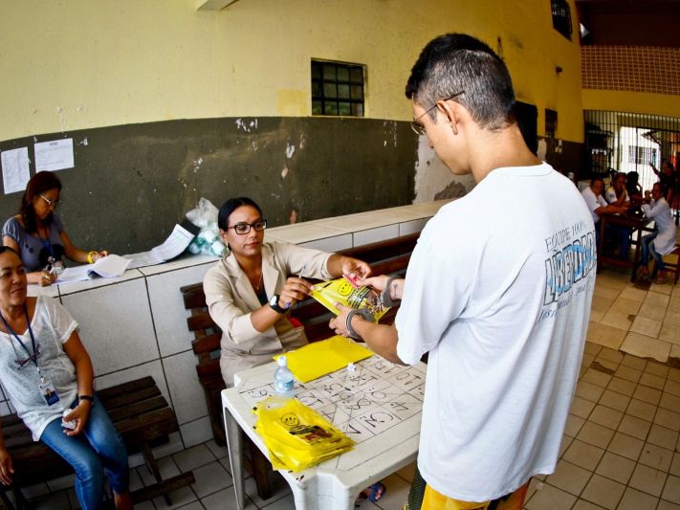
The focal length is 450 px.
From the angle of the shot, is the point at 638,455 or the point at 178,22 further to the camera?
the point at 178,22

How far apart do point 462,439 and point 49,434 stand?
2162 millimetres

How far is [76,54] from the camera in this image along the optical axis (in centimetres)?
395

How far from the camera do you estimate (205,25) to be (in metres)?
4.68

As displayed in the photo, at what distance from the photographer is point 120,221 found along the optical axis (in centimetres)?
443

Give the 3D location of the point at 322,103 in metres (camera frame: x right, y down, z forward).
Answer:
(-0.23, -2.02, 6.02)

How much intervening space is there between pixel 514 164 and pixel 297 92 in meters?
4.88

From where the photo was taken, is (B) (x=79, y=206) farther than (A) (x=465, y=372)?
Yes

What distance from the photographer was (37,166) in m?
3.95

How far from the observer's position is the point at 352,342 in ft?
8.46

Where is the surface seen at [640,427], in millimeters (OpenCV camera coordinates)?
(2374, 1360, 3535)

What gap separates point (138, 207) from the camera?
4.53 m

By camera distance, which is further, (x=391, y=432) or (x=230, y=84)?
(x=230, y=84)

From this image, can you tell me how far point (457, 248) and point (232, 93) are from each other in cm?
455

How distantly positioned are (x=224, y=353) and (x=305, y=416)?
111 cm

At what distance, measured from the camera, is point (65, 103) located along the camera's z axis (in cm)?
397

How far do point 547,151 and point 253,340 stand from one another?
11.2 meters

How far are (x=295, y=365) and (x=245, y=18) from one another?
425cm

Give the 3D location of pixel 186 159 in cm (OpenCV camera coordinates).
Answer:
(-163, -101, 477)

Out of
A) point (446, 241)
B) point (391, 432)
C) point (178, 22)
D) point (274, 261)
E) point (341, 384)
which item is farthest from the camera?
point (178, 22)

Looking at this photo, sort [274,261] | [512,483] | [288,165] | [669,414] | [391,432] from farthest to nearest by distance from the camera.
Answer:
[288,165], [669,414], [274,261], [391,432], [512,483]

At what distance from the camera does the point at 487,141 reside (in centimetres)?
124

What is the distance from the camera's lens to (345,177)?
6.41 meters
